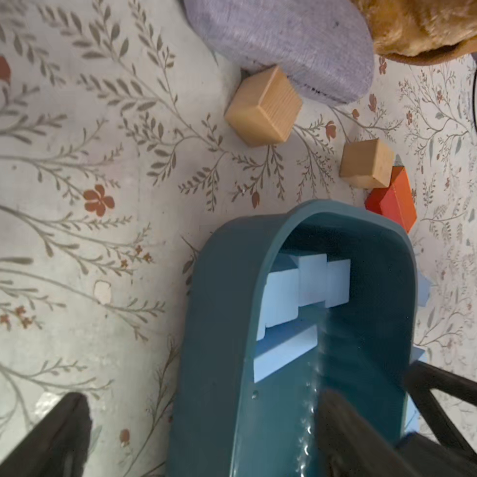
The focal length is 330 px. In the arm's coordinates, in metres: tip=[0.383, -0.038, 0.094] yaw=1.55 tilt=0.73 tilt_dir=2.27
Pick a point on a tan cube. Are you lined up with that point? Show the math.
Tan cube: at (266, 104)
Spot straight below the gripper: (115, 327)
Offset right in the picture ≈ 0.077 m
Offset up in the picture ≈ 0.111 m
Picture right, in the arm's axes = (cos(yaw), sin(yaw)) = (cos(1.55), sin(1.55)) = (0.021, 1.000)
Picture up, in the arm's axes = (-sin(yaw), cos(yaw)) = (-1.000, 0.021)
Move = offset right × picture right + offset up × picture up = 0.077 × (0.021, 1.000) + 0.111 × (-1.000, 0.021) = (-0.109, 0.079) m
Goal = tip + move = (0.383, -0.038) + (-0.109, 0.079) = (0.274, 0.041) m
Length of the move = √((-0.109)² + 0.079²) = 0.135 m
Lined up (within 0.02 m)? 0.135 ≥ 0.02, so no
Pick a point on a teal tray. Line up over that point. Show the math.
Teal tray: at (263, 437)
Spot straight below the gripper: (115, 327)
Offset right in the picture ≈ 0.100 m
Offset up in the picture ≈ -0.088 m
Picture right, in the arm's axes = (cos(yaw), sin(yaw)) = (cos(1.55), sin(1.55)) = (0.021, 1.000)
Picture up, in the arm's axes = (-sin(yaw), cos(yaw)) = (-1.000, 0.021)
Move = offset right × picture right + offset up × picture up = 0.100 × (0.021, 1.000) + (-0.088) × (-1.000, 0.021) = (0.090, 0.098) m
Goal = tip + move = (0.383, -0.038) + (0.090, 0.098) = (0.473, 0.060) m
Length of the move = √(0.090² + 0.098²) = 0.133 m
Lined up before the move (within 0.02 m)? 0.133 ≥ 0.02, so no
